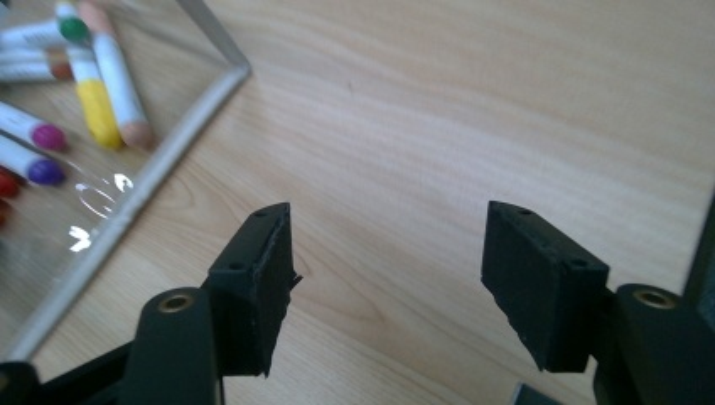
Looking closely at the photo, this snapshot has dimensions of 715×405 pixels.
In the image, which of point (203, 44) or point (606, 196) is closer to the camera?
point (606, 196)

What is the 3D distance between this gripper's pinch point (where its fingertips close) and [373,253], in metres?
0.064

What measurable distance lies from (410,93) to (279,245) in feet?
0.481

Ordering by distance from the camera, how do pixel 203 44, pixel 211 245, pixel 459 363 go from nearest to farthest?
1. pixel 459 363
2. pixel 211 245
3. pixel 203 44

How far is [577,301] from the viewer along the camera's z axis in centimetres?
6.9

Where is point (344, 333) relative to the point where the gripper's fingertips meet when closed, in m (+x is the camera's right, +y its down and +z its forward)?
(-0.014, 0.052, 0.050)

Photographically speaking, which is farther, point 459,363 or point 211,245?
point 211,245

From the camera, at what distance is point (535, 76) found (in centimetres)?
19.9

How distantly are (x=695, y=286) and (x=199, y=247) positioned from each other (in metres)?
0.223

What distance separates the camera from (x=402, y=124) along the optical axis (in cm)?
19.8

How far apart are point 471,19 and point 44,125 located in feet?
0.835

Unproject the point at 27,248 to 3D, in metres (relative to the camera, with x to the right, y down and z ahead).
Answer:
(-0.178, 0.025, 0.197)

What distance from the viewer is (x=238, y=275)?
68 mm

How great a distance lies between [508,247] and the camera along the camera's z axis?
3.49 inches

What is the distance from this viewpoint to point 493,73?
0.203m

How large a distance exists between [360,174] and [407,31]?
0.099 meters

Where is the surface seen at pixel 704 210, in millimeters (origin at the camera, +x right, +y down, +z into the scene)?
(155, 3, 162)

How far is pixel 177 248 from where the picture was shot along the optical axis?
0.615ft

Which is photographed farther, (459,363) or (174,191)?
(174,191)

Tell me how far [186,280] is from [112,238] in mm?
47

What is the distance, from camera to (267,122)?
0.688ft

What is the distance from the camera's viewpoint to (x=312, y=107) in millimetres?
210

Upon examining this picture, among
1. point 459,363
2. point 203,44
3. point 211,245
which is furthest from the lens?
point 203,44

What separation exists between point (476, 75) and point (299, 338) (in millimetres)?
166

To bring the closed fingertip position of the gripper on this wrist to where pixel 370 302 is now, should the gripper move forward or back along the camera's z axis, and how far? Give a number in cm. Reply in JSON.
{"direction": "forward", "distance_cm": 5.4}

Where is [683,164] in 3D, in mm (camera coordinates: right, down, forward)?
(153, -18, 171)

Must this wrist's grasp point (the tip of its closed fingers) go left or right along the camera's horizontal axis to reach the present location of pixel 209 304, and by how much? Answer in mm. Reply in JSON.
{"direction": "left", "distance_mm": 36}
